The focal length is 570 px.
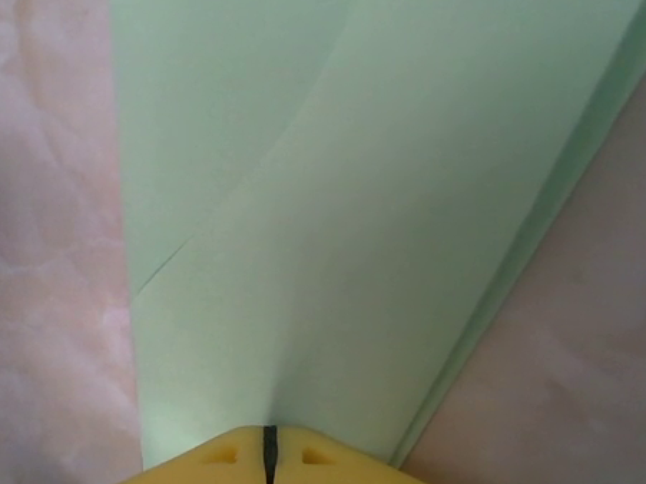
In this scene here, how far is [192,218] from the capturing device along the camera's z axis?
9.3 cm

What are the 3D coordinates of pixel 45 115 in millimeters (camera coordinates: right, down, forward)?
(-56, -25, 108)

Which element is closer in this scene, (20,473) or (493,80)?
(493,80)

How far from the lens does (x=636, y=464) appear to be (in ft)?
0.220

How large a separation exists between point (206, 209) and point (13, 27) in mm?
59

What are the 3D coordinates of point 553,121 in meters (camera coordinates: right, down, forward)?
(0.025, -0.013, 0.064)

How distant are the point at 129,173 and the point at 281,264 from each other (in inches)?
1.37

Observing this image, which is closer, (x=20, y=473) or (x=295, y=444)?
(x=295, y=444)

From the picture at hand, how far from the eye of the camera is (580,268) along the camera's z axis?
0.215 ft

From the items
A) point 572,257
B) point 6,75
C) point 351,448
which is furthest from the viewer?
point 6,75

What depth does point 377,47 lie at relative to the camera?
72 millimetres

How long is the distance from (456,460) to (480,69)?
0.051 metres

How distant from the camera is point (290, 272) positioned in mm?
86

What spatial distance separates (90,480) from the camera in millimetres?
128

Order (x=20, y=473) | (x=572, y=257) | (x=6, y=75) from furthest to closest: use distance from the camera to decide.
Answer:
(x=20, y=473), (x=6, y=75), (x=572, y=257)

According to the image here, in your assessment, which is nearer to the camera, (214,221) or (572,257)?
(572,257)

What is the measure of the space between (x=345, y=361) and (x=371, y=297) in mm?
11

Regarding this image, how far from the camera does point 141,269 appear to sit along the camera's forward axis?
103 mm

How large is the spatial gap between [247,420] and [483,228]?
0.053 m

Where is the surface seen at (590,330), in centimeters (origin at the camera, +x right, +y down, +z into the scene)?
(3.0, 1.0, 6.6)

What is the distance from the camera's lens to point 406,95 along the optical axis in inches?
2.80

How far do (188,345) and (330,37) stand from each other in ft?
0.190

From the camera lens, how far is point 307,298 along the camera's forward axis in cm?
8.5
